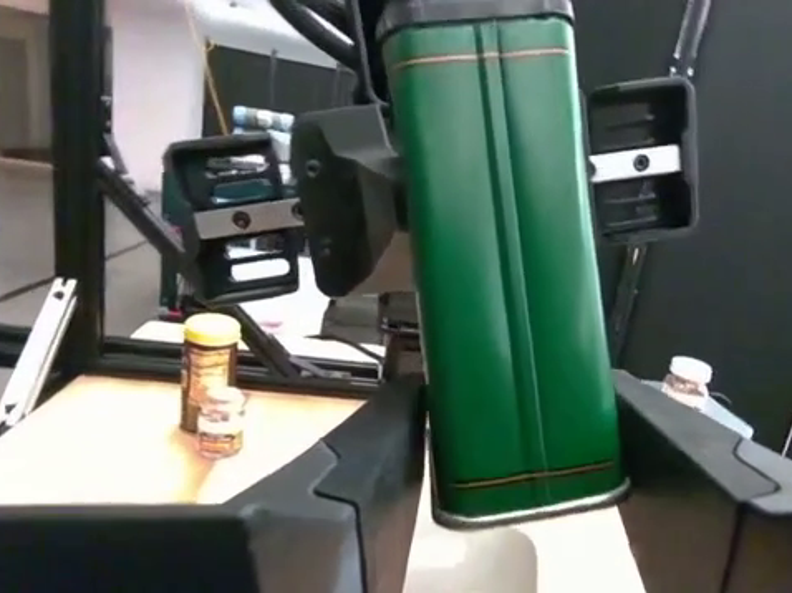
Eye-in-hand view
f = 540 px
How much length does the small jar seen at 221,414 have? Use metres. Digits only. 0.064
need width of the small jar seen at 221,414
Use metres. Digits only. 0.040
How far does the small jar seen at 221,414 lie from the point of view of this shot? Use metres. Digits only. 0.475
